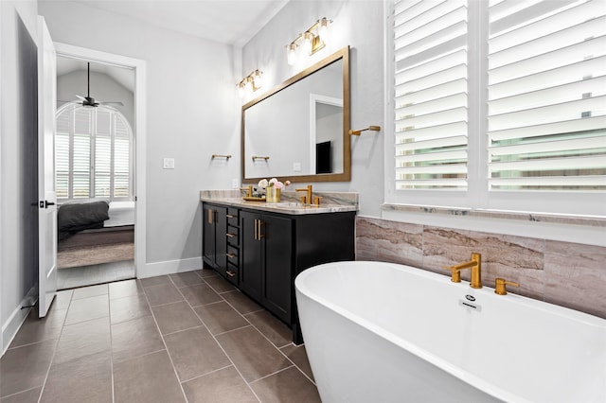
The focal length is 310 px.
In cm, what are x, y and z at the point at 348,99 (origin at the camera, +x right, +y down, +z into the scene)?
(34, -75, 225)

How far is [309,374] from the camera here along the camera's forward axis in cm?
161

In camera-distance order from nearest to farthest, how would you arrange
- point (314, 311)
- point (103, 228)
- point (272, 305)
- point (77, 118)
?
point (314, 311) → point (272, 305) → point (103, 228) → point (77, 118)

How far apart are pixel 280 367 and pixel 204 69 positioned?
131 inches

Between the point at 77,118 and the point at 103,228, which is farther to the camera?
the point at 77,118

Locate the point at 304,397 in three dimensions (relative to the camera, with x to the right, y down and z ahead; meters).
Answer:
(0.01, 0.92, 1.43)

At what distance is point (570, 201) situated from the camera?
125 cm

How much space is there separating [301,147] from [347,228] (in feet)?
3.16

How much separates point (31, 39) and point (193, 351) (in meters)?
2.69

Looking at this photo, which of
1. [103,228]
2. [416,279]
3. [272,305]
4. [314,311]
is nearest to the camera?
[314,311]

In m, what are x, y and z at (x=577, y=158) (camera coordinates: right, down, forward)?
(1.08, -0.17, 1.22)

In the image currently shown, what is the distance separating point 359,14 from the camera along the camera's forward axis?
2.17m

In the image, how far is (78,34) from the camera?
298 cm

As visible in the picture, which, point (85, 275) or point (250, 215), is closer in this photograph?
point (250, 215)

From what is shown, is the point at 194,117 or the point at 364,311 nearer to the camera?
the point at 364,311

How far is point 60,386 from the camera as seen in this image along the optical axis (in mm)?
1508

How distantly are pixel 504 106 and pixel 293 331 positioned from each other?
1700 millimetres

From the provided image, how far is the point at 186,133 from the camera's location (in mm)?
3523

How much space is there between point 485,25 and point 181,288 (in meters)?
3.06

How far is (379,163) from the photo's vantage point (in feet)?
6.71

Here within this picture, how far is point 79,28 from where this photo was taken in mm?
2982

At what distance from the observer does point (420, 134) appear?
1.79m

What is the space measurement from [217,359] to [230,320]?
521mm
